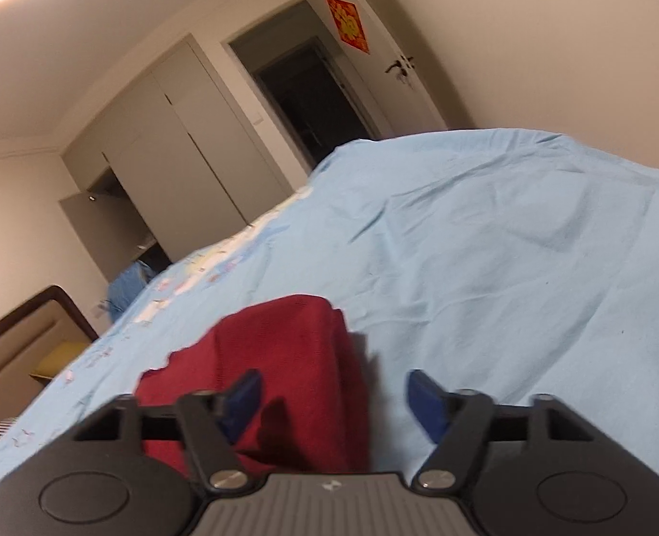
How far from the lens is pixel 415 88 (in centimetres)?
196.6

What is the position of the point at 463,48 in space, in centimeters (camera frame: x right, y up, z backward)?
(79.8, 134.2, -173.0)

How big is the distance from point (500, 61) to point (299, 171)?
5.952ft

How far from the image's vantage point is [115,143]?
272.6 cm

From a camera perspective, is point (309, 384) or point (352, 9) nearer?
point (309, 384)

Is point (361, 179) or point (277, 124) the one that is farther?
point (277, 124)

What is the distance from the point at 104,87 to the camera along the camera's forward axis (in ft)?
8.38

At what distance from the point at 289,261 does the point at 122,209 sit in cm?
361.1

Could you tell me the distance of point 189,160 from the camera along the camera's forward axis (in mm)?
2795

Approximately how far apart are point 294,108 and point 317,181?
10.775 ft

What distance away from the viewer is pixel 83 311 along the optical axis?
230.7 centimetres

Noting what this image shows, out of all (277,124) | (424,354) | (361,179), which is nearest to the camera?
(424,354)

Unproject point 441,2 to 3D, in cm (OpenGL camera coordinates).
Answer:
(64.6, 157.9, -157.7)

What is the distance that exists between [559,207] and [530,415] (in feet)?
0.54

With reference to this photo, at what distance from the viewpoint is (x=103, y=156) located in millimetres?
2758

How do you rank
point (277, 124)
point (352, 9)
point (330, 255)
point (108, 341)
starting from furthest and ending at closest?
point (277, 124) → point (352, 9) → point (108, 341) → point (330, 255)

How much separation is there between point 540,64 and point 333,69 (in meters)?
3.18

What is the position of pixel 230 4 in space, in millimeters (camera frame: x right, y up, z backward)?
(-875, 2335, -2386)

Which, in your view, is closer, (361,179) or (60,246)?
(361,179)

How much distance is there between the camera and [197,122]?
271.0 cm

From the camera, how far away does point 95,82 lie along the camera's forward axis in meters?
2.49

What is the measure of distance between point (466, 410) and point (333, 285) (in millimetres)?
266

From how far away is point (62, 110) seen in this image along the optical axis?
2.45m
